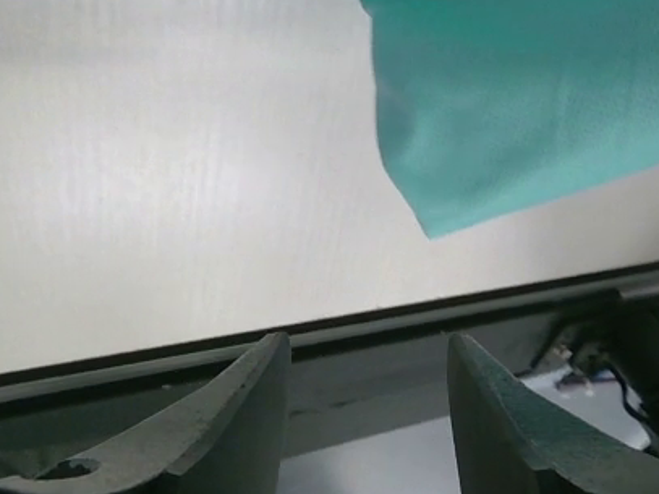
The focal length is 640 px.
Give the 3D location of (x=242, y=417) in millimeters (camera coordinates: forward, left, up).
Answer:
(93, 13, -25)

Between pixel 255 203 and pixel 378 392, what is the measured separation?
229mm

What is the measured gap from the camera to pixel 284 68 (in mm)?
249

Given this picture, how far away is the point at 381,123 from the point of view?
0.569 feet

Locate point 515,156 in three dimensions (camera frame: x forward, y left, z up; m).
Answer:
(0.157, -0.046, 0.022)

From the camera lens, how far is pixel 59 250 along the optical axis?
27.3 cm

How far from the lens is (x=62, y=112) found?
0.754ft

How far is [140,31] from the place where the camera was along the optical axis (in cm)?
21.8

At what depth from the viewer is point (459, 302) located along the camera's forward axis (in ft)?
1.42

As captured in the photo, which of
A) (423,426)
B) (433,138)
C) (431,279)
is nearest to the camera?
(433,138)

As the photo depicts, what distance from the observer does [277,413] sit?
127mm

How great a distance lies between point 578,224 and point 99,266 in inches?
11.44

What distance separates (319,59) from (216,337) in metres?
0.17

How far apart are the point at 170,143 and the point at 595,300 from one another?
0.38m

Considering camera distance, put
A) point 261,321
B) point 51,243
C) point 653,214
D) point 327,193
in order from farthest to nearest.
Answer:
point 653,214 > point 261,321 > point 327,193 > point 51,243

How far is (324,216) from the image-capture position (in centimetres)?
31.7

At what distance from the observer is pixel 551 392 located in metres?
0.61

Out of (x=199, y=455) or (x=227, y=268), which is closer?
(x=199, y=455)

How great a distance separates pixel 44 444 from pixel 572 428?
0.35 metres

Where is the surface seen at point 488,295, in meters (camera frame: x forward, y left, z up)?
(0.439, -0.110, -0.036)

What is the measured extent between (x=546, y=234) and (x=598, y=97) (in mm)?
268

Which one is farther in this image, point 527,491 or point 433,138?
point 433,138

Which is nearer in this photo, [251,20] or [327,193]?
[251,20]
